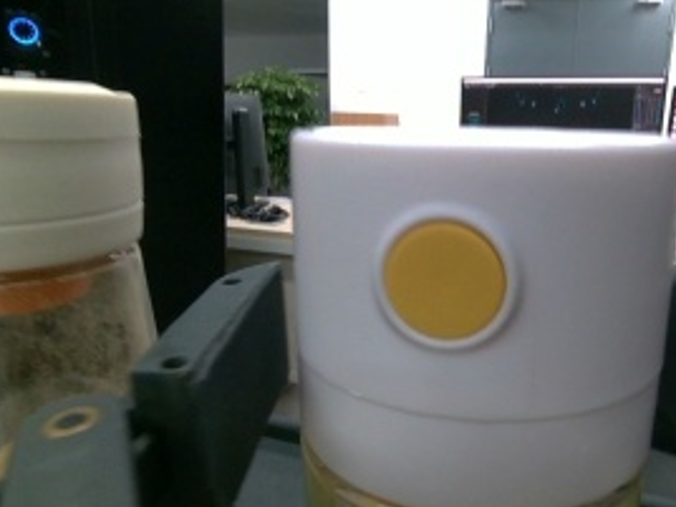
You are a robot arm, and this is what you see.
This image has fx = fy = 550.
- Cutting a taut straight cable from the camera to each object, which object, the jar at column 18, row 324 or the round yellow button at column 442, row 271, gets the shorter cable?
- The round yellow button
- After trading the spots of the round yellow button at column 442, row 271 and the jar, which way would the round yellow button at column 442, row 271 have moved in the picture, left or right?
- Left
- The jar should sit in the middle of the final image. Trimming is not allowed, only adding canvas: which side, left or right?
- Left
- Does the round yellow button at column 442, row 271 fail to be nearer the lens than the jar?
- No
